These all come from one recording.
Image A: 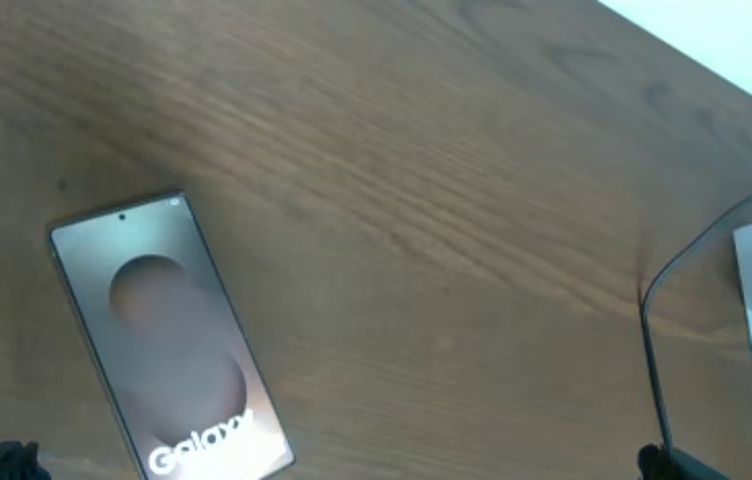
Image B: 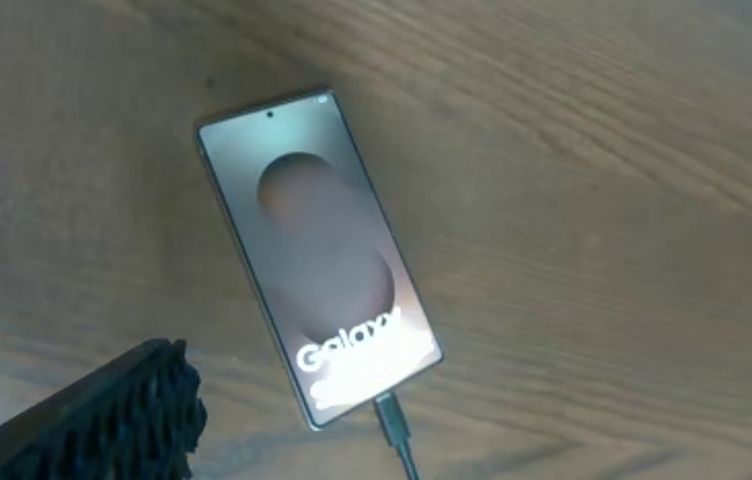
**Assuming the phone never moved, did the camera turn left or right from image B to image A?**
right

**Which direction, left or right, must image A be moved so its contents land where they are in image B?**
right

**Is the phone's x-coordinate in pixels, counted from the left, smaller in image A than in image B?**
yes

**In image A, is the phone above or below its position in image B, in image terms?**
below

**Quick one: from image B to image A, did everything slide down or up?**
down

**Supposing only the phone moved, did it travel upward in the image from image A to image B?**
yes

